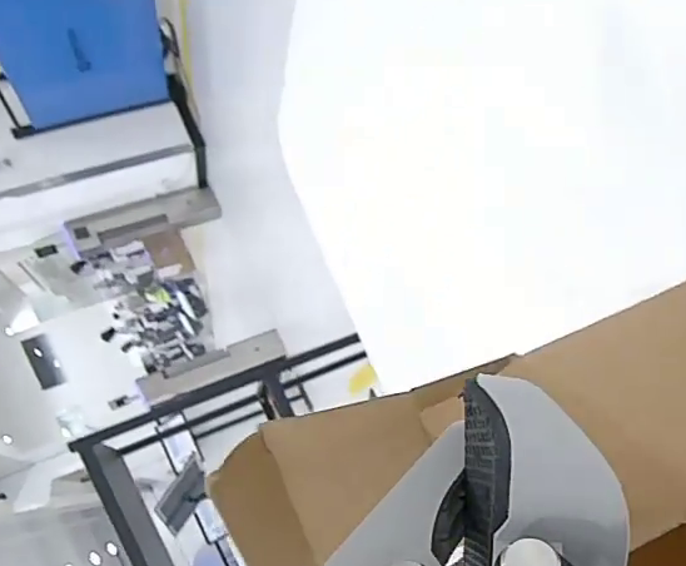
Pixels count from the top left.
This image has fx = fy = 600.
Camera-to-surface at (500, 292) range?
350 mm
Camera-to-surface at (612, 180) range?
235 mm
Camera-to-surface at (649, 9) range?
196 mm
Camera-to-surface at (124, 56) range?
3830 mm
